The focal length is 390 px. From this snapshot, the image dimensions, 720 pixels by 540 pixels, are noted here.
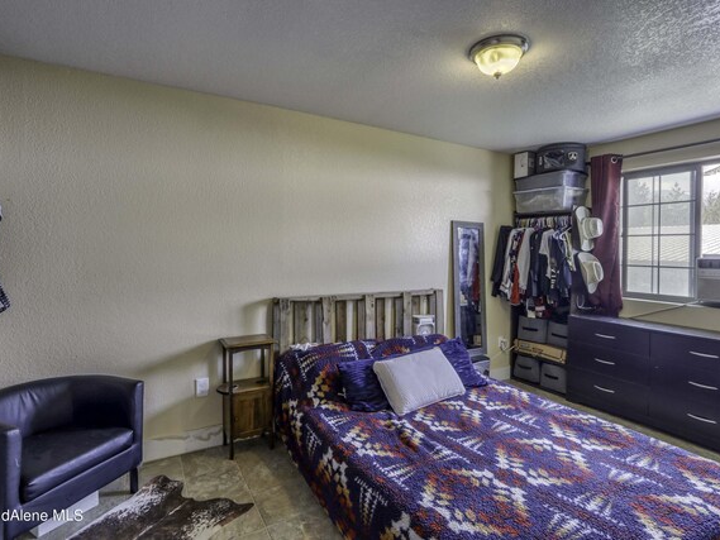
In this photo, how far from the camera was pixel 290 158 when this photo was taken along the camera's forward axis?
294 cm

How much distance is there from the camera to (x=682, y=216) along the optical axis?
3351mm

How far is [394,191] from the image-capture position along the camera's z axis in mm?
3438

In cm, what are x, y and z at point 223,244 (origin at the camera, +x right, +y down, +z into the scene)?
(-97, -18, 272)

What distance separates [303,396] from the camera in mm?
2470

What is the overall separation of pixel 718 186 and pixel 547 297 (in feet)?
5.15

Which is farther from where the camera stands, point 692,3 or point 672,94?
point 672,94

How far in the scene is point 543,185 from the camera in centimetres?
386

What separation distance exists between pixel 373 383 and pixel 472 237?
2108 mm

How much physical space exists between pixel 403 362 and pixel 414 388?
0.19 meters

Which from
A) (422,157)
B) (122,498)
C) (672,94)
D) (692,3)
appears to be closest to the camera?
(692,3)

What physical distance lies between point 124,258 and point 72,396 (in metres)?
0.83

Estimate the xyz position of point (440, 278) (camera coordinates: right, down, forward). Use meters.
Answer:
(0.79, 0.08, 3.75)

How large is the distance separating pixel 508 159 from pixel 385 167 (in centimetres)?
163

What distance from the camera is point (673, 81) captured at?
7.78 feet

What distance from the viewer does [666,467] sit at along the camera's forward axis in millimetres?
1730

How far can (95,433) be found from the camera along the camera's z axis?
1.97 metres

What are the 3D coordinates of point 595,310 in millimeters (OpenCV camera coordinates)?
(2267, 388, 3718)

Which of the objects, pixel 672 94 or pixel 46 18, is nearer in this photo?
pixel 46 18

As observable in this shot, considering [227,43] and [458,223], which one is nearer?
[227,43]

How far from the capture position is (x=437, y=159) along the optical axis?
3.69 m

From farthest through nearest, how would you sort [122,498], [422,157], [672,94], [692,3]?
[422,157] > [672,94] > [122,498] > [692,3]

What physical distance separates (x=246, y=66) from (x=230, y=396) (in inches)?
79.5
